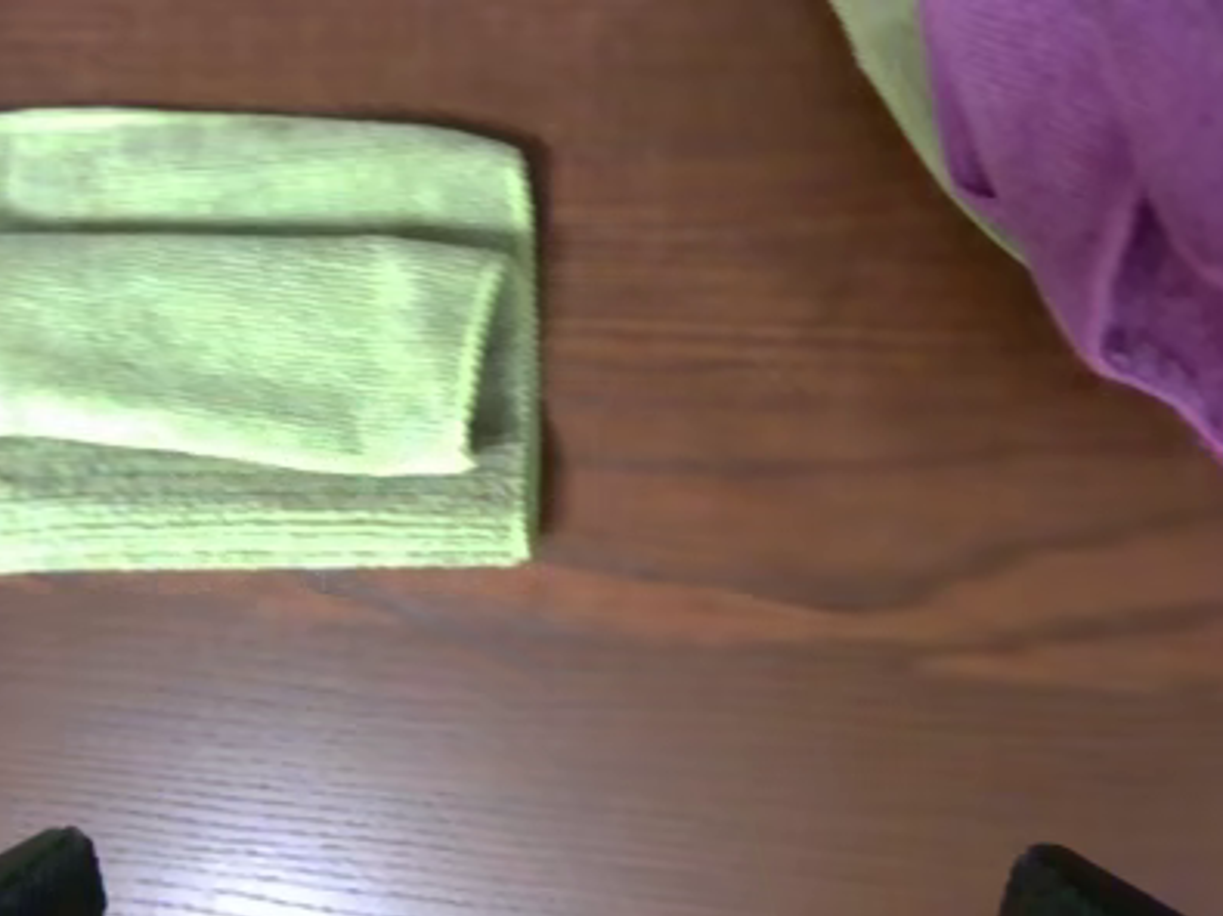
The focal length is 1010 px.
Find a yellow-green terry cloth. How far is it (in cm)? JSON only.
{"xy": [69, 338], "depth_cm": 26.5}
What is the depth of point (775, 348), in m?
0.27
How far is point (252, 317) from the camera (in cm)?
26.1
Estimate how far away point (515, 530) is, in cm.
25.5
